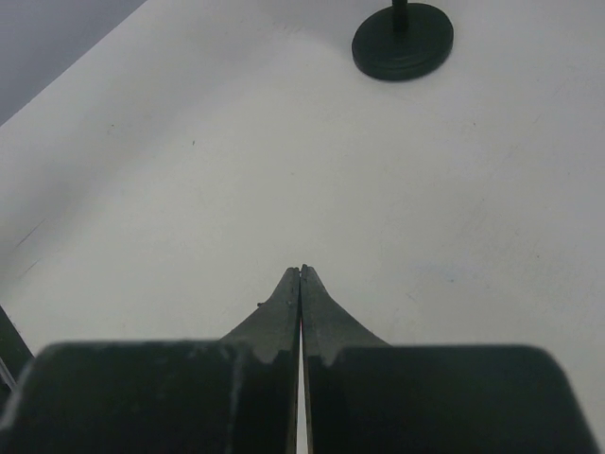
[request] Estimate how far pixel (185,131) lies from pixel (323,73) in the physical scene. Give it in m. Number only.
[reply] 0.180
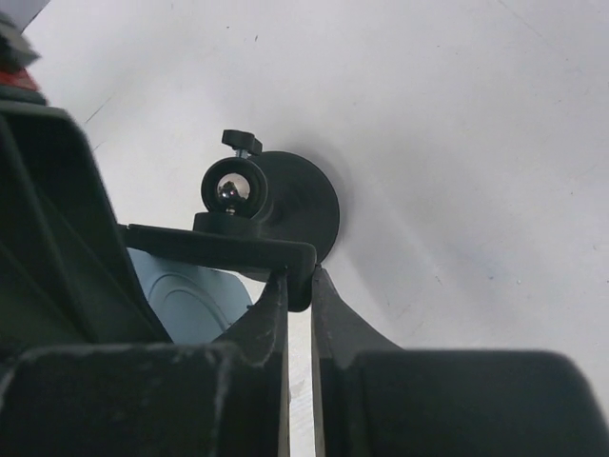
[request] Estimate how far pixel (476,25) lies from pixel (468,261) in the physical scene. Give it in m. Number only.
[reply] 0.197
